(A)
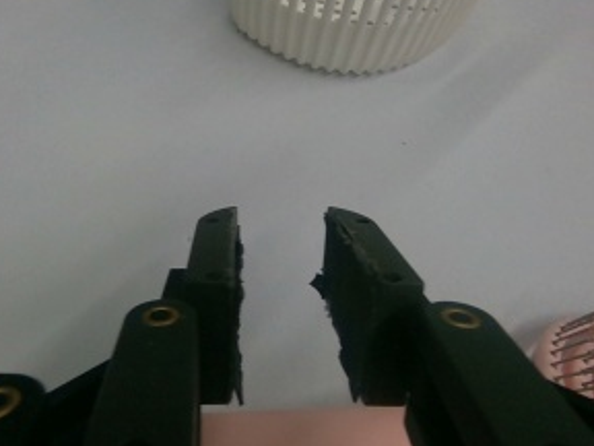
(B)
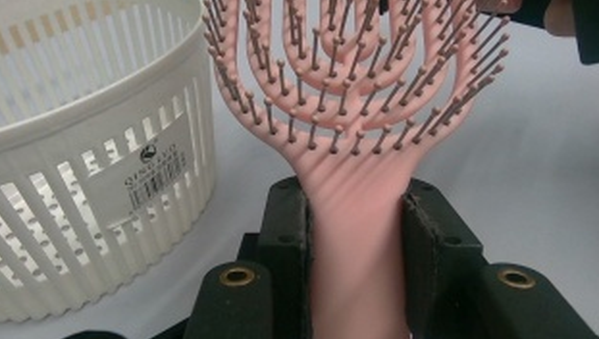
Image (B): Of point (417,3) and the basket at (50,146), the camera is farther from the basket at (50,146).
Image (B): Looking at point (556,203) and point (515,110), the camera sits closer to point (556,203).
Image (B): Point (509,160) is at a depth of 282 mm.
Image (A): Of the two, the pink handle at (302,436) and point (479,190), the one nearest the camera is the pink handle at (302,436).
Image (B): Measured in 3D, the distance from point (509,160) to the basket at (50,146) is 267 mm.
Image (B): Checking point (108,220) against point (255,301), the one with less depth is point (255,301).
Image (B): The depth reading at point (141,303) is 194 mm.
